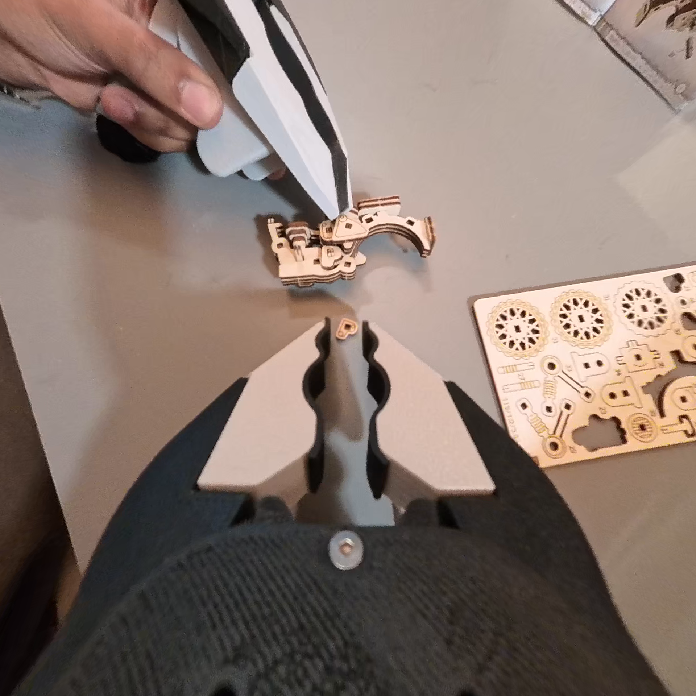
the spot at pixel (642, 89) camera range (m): 0.20
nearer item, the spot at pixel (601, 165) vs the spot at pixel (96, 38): spot at pixel (96, 38)
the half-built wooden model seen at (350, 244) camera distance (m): 0.15
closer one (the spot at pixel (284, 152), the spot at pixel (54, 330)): spot at pixel (284, 152)
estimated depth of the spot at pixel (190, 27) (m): 0.12
